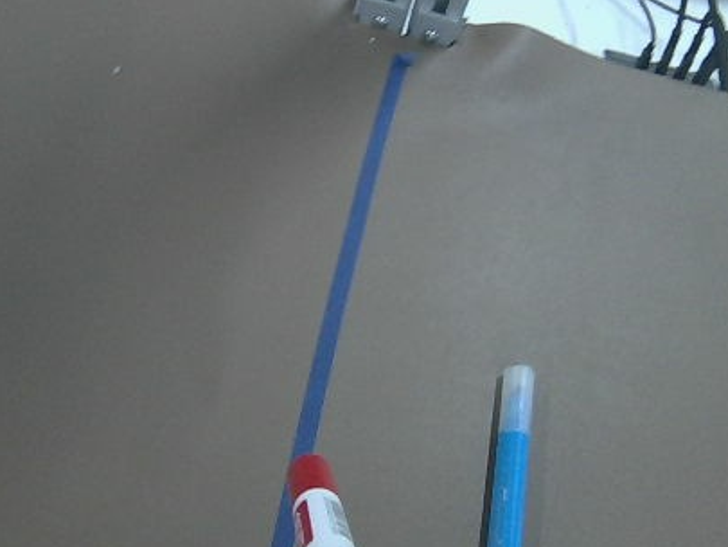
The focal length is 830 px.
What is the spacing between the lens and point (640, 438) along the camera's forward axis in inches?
17.11

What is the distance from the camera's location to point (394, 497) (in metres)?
0.394

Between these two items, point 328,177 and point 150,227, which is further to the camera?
point 328,177

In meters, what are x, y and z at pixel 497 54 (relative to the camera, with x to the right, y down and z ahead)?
(0.084, -0.138, 0.538)

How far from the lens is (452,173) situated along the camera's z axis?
0.493 meters

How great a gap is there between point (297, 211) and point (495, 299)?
0.118 m

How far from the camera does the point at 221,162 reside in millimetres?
466

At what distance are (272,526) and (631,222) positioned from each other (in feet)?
0.902

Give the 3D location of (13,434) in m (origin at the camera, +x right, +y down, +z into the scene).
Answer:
(-0.161, 0.074, 0.372)

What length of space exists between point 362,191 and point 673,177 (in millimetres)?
196

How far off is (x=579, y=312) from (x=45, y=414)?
282mm

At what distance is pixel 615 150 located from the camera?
20.68 inches

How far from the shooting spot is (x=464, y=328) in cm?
44.5

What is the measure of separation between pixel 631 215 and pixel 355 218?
0.167 metres

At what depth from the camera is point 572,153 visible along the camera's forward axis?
518 millimetres

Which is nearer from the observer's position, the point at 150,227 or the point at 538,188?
the point at 150,227

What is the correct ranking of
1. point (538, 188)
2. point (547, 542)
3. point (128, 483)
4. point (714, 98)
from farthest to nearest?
point (714, 98) → point (538, 188) → point (547, 542) → point (128, 483)

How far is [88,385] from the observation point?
390 mm

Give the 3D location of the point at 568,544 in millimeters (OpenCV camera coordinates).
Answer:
(97, 128, 400)

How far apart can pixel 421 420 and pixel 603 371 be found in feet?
0.345

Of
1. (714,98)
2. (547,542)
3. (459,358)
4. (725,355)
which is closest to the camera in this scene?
(547,542)

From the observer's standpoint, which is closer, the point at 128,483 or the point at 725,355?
the point at 128,483

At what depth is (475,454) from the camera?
0.413 meters
